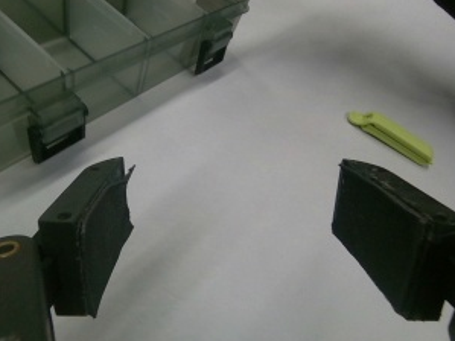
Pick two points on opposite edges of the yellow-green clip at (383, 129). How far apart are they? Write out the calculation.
Physical size ≈ 6.2 cm
Endpoints: (354, 111), (431, 158)
Size in pixels = √((431 - 354)² + (158 - 111)²) = 90 px
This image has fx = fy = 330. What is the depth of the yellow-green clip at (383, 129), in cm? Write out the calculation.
Depth = focal length × physical size / size in pixels = 330 × 6.2 / 90 = 22.7 cm
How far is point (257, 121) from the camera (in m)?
0.22
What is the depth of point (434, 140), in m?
0.27
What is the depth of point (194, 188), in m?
0.18
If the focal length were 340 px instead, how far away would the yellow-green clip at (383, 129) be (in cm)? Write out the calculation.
Depth = focal length × physical size / size in pixels = 340 × 6.2 / 90 = 23.4 cm
